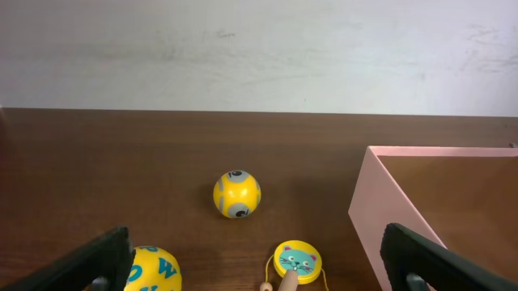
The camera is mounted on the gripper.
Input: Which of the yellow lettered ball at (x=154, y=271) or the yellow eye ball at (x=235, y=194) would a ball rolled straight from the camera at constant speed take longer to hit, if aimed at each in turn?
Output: The yellow eye ball.
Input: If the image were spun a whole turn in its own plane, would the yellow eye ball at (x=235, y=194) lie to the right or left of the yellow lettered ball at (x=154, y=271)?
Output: Right.
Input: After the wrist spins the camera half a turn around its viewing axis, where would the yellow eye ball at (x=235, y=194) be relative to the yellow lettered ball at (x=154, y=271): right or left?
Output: Left.
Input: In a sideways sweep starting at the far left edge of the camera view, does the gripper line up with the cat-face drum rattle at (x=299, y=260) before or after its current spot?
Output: After.
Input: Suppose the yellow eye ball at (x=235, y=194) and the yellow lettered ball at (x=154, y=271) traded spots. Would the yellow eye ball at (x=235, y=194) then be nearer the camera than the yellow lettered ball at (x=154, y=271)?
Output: Yes.
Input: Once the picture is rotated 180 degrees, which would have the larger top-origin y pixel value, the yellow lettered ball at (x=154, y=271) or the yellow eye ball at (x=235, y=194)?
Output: The yellow eye ball.
